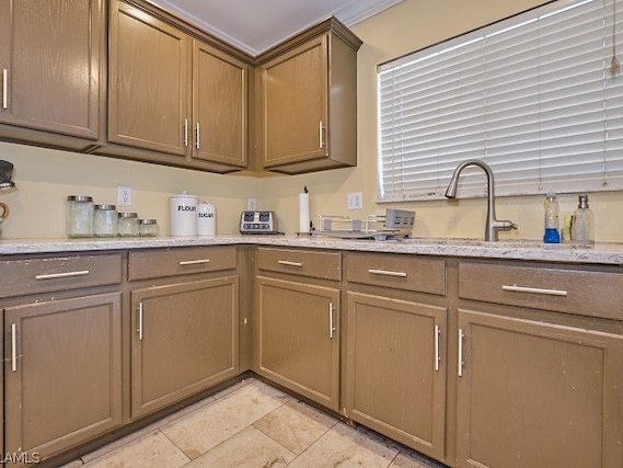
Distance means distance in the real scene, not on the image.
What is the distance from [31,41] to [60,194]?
2.36 ft

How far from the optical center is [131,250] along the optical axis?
148cm

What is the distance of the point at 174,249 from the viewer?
162cm

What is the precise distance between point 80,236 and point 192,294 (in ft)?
2.30

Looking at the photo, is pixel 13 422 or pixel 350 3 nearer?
pixel 13 422

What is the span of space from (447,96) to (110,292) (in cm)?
192

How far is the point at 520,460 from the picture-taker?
1.07m

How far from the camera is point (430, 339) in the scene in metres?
1.25

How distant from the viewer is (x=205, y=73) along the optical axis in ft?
6.76

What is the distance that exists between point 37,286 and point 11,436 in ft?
1.72

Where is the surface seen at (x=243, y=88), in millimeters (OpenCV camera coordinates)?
(-466, -1004, 2283)

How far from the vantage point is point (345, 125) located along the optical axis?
2.06 meters

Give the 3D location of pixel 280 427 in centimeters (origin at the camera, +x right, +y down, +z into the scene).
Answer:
(-14, 92, 158)

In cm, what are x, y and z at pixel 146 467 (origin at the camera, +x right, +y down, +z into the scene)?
(-66, 93, 132)

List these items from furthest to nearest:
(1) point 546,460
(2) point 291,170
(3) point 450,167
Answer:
(2) point 291,170 → (3) point 450,167 → (1) point 546,460

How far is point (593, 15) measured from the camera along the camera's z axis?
138 centimetres

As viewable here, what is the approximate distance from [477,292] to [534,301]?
6.6 inches

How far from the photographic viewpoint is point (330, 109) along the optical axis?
194 centimetres

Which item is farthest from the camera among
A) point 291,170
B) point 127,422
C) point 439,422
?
point 291,170

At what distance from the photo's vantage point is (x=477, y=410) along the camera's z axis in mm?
1149

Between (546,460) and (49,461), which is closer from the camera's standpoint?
(546,460)

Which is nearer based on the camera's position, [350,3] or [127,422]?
[127,422]

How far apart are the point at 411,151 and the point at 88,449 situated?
84.2 inches
